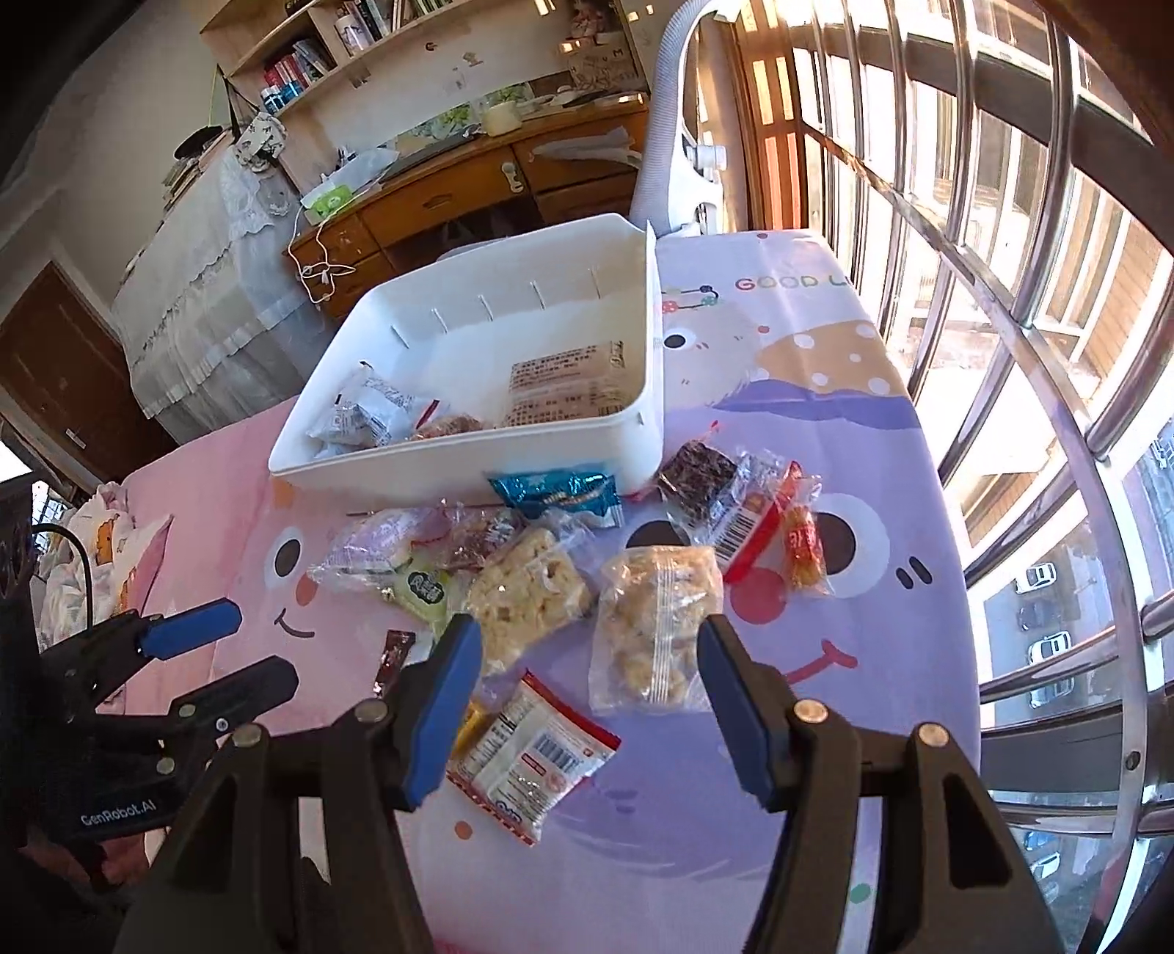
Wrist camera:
Locate a dark bar and estimate the distance from the camera (inches). Answer in JSON.
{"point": [695, 472], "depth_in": 11}

Find an orange sweet. Give the pixel, then the depth in inches. Answer in JSON.
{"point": [800, 541], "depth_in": 9}

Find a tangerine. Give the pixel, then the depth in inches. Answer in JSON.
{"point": null, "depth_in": null}

